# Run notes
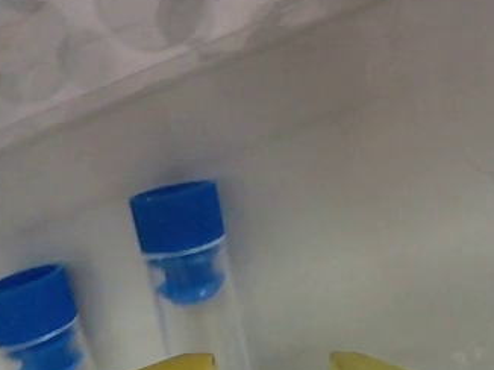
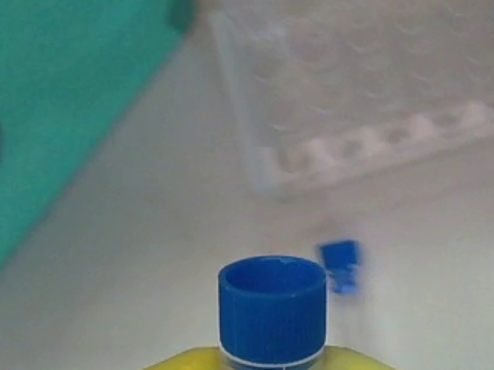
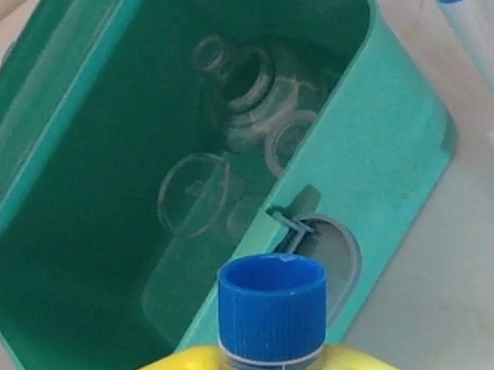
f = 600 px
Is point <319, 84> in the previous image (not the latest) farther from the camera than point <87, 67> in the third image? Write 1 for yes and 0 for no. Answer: 0
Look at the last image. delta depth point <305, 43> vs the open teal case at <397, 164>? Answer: Roughly 6.3 cm
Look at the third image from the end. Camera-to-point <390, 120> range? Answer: Roughly 10.9 cm
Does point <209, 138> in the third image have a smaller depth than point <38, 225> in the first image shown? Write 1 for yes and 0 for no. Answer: 0
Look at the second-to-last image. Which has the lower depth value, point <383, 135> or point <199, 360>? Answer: Point <199, 360>
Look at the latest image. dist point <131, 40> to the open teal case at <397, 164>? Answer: Roughly 15.7 cm
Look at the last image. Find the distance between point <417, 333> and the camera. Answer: Roughly 29.7 cm
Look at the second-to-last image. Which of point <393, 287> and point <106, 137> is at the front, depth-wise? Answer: Point <393, 287>
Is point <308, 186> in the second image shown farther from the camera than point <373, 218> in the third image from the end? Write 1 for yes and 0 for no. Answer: 1
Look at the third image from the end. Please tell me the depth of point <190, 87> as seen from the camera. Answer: Roughly 11.0 cm
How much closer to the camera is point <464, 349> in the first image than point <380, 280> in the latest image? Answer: 20.1 cm
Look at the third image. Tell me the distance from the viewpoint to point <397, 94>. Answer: Roughly 24.3 cm
